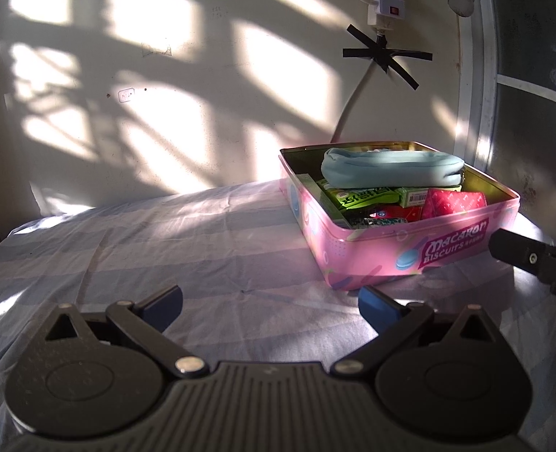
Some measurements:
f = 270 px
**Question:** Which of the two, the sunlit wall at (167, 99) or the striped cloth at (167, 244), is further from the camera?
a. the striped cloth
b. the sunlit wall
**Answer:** b

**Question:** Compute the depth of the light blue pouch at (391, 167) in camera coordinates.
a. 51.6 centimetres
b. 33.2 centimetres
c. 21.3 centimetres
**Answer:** b

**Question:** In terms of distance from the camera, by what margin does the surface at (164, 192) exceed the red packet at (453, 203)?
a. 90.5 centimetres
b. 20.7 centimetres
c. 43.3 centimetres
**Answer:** b

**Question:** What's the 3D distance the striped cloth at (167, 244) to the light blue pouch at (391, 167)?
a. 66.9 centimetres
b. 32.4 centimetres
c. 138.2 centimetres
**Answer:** b

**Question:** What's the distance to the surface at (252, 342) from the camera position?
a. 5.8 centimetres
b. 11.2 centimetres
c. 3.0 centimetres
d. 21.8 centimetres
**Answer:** d

